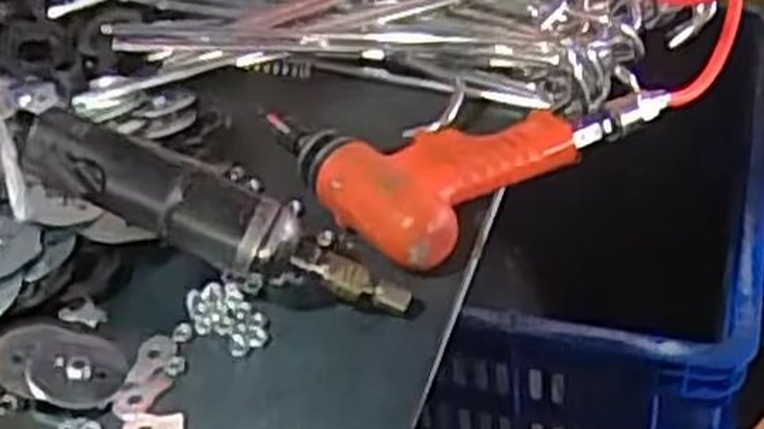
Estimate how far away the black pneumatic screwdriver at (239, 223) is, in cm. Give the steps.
Edges: (24, 129), (410, 308)
Actual size across the view ≈ 21.1 cm
Size in pixels = sqrt((410 - 24)^2 + (308 - 129)^2) = 425 px
Focal length ≈ 1030 px
Depth = focal length * actual size / size in pixels = 1030 * 21.1 / 425 = 51.1 cm
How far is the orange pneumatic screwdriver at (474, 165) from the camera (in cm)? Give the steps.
Edges: (268, 123), (672, 99)
Actual size across the view ≈ 24.3 cm
Size in pixels = sqrt((672 - 268)^2 + (123 - 99)^2) = 405 px
Depth = focal length * actual size / size in pixels = 1030 * 24.3 / 405 = 61.8 cm
